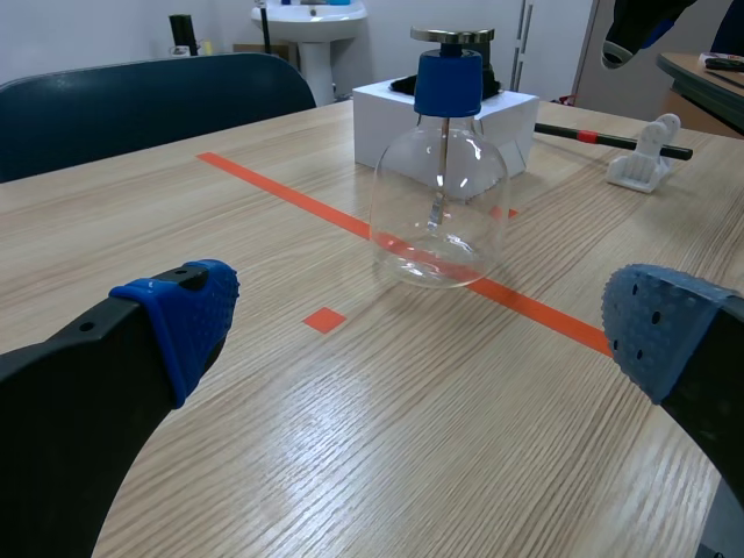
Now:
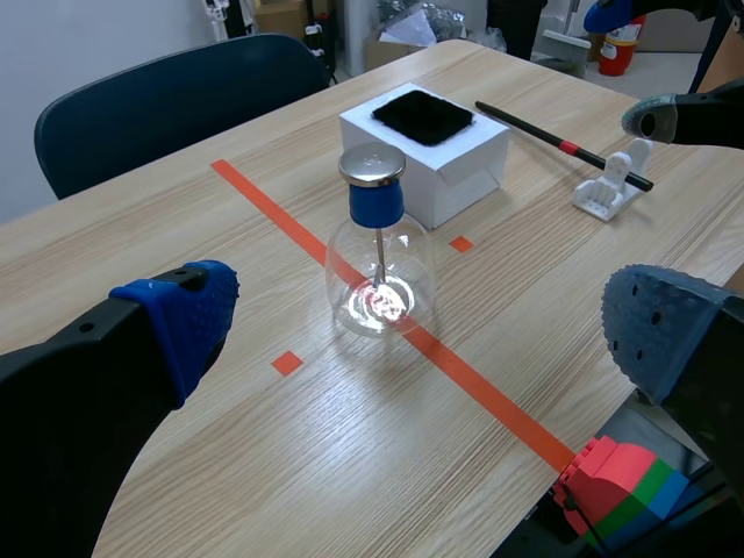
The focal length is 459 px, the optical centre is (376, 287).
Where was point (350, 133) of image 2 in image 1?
[366, 103]
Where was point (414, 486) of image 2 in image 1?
[549, 448]
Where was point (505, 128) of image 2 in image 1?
[534, 97]
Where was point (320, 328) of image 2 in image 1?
[360, 284]
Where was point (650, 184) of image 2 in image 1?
[689, 151]
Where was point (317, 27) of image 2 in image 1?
hidden
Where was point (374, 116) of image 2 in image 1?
[394, 89]
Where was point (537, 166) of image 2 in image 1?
[556, 157]
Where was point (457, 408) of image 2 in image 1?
[568, 356]
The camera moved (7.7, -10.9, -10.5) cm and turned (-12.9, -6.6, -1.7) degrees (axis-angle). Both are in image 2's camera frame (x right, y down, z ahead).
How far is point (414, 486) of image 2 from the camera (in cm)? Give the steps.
In image 1: (549, 448)
Lens distortion: small
With the camera's turn undone = (549, 448) rotated by (12.9, 6.6, 1.7) degrees = (598, 349)
Shift in x = 598 - 414 = 184 px
Pixels from centre = 598 - 376 = 222 px
Depth = (focal length * move right - pixels from centre * move ahead) / shift = (459 * 7.7 - 222 * (-10.5)) / 184 = (3534.3 - (-2331)) / 184 = 5865.3 / 184 = 31.9 cm
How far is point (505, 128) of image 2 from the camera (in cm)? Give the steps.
In image 1: (534, 97)
Lens distortion: small
With the camera's turn undone = (534, 97) rotated by (12.9, 6.6, 1.7) degrees = (631, -47)
Shift in y = -47 - 128 = -175 px
Pixels from centre = -47 - 287 = -334 px
Depth = (focal length * move down - pixels from centre * move ahead) / shift = (459 * (-10.9) - (-334) * (-10.5)) / (-175) = (-5003.1 - 3507) / (-175) = -8510.1 / (-175) = 48.6 cm
